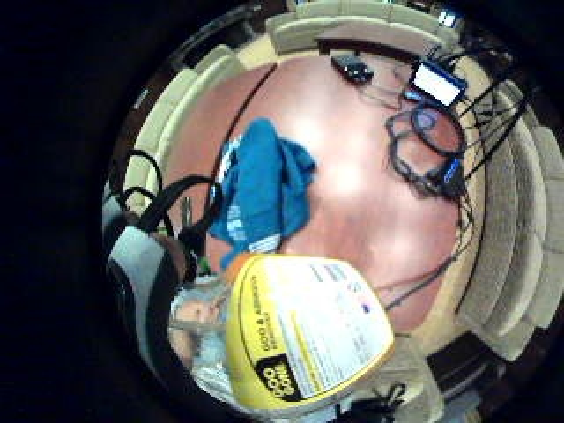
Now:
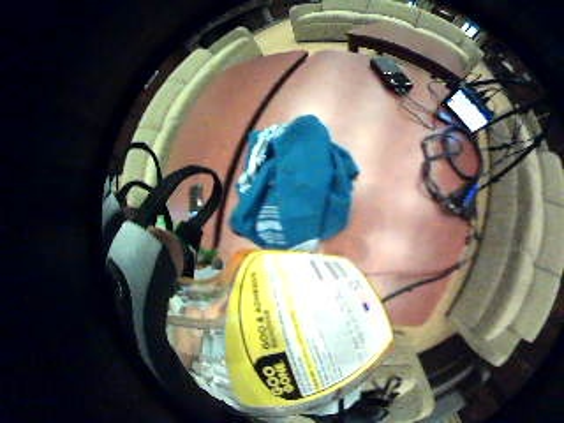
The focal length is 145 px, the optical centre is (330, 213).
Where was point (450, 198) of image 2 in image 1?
[426, 176]
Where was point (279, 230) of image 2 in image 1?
[241, 227]
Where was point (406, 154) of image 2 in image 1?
[371, 138]
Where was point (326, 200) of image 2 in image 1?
[280, 194]
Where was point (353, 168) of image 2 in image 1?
[309, 160]
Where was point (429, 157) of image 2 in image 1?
[395, 136]
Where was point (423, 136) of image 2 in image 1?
[388, 118]
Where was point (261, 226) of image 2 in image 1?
[230, 226]
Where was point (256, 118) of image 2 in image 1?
[231, 131]
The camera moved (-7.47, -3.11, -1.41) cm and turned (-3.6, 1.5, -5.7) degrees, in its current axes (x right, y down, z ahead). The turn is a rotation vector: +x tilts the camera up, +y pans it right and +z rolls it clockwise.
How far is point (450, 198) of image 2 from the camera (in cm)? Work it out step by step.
Match in image 1: (426, 176)
Lens distortion: too large to triangulate
Depth by eye ~ 25.8 cm
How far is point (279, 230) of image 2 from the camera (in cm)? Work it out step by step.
Match in image 1: (241, 227)
Lens distortion: too large to triangulate
Depth by eye ~ 24.1 cm
